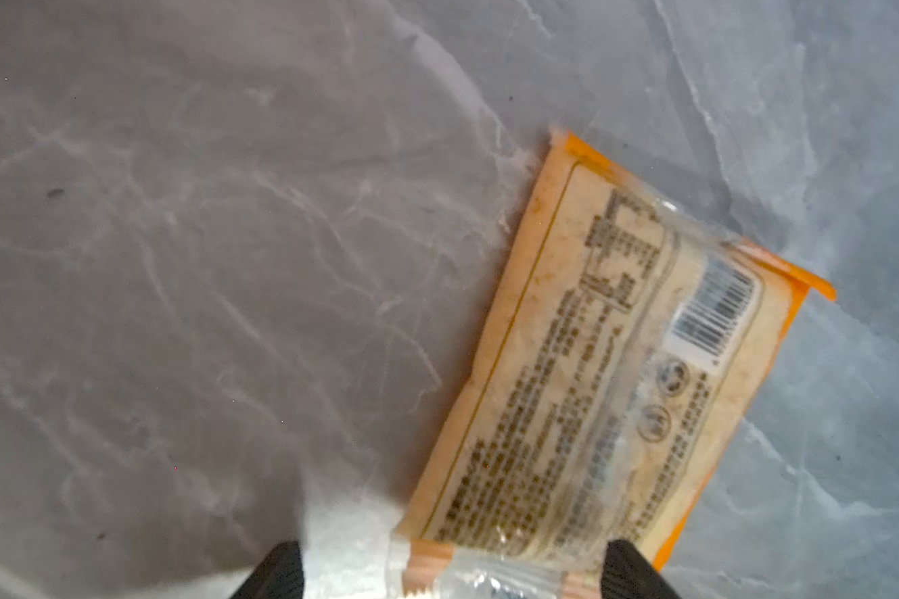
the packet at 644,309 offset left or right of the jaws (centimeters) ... right 4.3
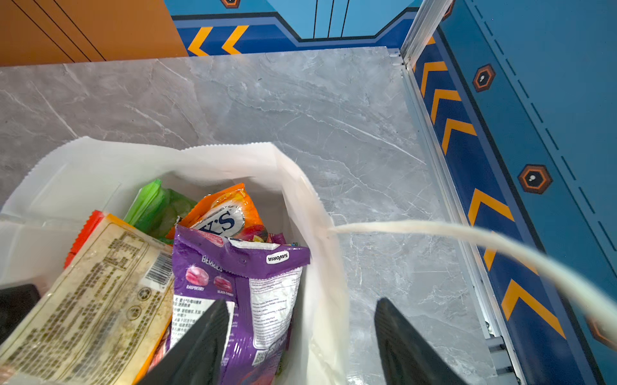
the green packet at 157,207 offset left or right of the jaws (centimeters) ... left 12.7
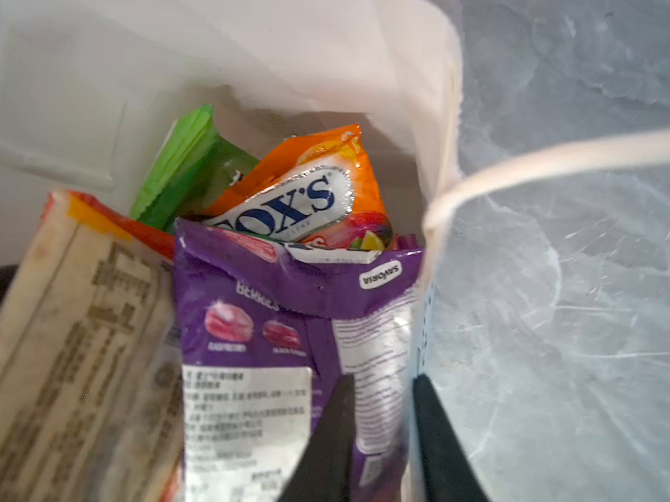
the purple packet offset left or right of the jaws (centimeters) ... left 3.6
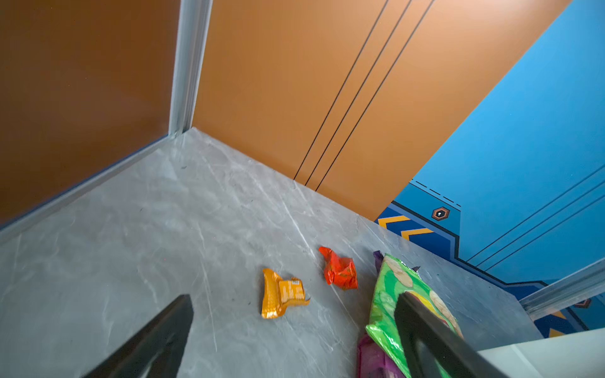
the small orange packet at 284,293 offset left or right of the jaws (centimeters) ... left 1.4
